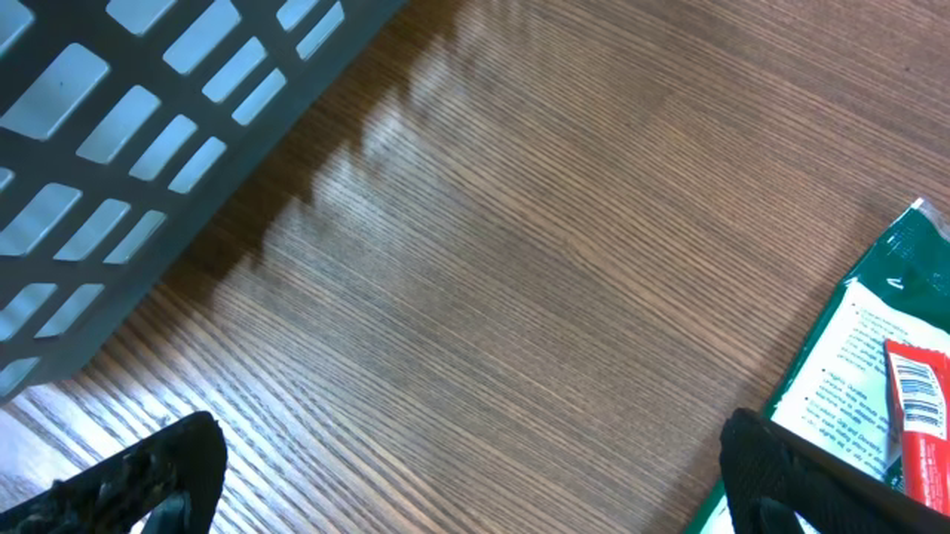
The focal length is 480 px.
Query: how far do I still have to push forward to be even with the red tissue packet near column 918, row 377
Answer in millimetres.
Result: Approx. 86mm.
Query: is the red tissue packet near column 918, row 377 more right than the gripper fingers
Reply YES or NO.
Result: YES.
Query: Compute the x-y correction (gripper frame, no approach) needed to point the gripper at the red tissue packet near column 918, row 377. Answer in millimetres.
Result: 182mm right; 55mm down.
